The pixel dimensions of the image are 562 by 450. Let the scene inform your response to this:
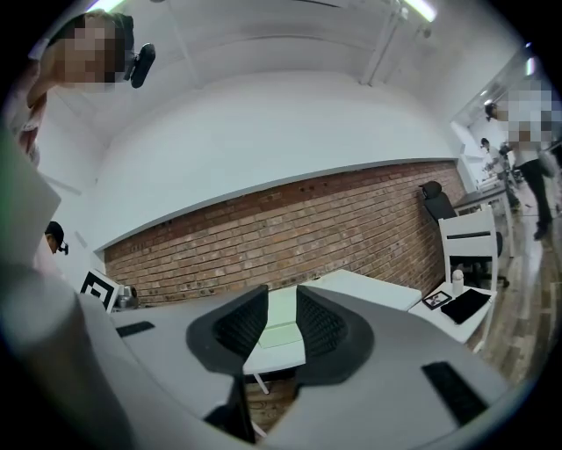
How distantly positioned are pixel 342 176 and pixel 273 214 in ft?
2.140

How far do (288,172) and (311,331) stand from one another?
859mm

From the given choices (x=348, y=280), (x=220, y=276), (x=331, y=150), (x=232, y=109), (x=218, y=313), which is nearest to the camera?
(x=218, y=313)

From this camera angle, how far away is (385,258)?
862 mm

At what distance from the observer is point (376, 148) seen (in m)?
0.922

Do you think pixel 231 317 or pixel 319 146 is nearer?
pixel 231 317

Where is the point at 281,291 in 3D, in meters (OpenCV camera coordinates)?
(0.000, 0.433, 0.761)

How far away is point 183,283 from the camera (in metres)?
0.793

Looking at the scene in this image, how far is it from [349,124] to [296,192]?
84.2cm

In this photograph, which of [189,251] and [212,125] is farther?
[212,125]

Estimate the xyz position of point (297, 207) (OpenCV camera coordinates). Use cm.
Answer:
(11.3, -9.5, 93.5)

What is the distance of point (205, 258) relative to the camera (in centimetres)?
84.0

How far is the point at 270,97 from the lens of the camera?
3.336 feet

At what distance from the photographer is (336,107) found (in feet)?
3.349

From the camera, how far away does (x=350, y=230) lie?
0.906 metres

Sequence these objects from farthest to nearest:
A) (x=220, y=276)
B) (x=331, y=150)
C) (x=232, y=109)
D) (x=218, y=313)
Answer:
1. (x=232, y=109)
2. (x=331, y=150)
3. (x=220, y=276)
4. (x=218, y=313)

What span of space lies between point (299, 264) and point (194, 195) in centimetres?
84.2

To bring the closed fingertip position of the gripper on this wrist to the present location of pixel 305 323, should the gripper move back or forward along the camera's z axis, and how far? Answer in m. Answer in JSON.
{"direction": "back", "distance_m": 0.024}

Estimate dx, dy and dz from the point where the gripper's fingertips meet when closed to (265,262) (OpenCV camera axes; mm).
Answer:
(-97, 219, 742)

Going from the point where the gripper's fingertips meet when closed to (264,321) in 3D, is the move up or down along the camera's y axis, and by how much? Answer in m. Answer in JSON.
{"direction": "down", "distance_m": 0.030}

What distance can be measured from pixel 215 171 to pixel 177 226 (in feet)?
1.720

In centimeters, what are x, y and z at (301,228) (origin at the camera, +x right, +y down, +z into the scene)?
(13.9, 5.4, 90.3)

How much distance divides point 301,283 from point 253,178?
752 millimetres

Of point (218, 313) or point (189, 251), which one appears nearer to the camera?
point (218, 313)

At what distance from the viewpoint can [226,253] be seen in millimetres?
854

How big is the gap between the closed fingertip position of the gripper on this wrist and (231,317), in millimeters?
50

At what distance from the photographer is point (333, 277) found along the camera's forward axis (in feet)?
2.389
